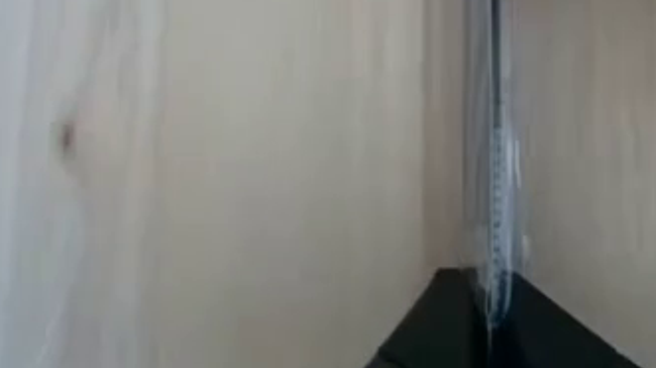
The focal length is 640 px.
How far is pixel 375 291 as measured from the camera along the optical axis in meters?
0.11

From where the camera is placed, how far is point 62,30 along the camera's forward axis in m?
0.12

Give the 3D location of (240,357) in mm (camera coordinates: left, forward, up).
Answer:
(14, 111, -29)

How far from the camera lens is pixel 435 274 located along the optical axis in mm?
104

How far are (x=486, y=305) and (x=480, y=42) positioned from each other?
44mm

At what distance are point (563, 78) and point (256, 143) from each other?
0.174 ft

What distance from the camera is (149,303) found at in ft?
0.37

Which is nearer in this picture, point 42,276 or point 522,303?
point 522,303

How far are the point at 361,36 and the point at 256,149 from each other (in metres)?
0.03

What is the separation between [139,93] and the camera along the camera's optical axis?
0.382 feet

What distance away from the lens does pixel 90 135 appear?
0.12 meters

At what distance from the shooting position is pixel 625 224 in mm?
100

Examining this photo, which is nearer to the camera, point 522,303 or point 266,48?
point 522,303

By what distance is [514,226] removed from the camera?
103 millimetres

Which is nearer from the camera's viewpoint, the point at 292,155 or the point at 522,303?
the point at 522,303

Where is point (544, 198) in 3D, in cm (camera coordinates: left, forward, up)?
(-3.6, 10.3, -0.2)

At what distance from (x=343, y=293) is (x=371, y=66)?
0.04 meters

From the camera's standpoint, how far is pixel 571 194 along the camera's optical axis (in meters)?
0.10

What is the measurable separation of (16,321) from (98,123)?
0.04 m

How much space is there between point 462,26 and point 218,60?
0.04m

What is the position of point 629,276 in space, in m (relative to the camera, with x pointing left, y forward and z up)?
(-0.049, 0.100, -0.015)
